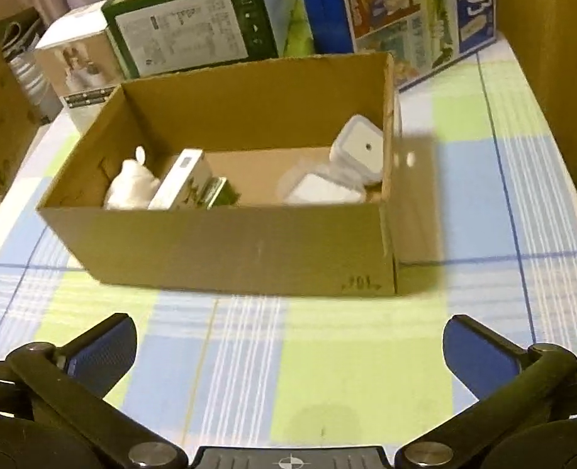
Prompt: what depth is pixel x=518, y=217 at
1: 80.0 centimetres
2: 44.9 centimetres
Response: 2

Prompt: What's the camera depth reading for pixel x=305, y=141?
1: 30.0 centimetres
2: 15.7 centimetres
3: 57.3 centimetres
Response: 3

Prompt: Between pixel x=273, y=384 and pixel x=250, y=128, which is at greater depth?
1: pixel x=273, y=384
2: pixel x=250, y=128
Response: 2

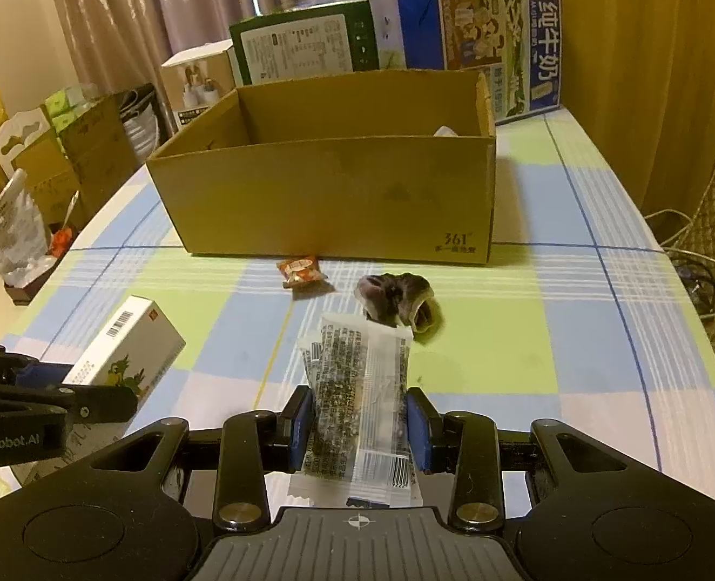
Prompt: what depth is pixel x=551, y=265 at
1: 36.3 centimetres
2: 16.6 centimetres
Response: 1

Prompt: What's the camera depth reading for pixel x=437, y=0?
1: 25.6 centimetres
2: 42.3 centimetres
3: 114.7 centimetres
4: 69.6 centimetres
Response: 2

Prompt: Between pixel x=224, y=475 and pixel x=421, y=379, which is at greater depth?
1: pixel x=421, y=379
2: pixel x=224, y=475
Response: 1

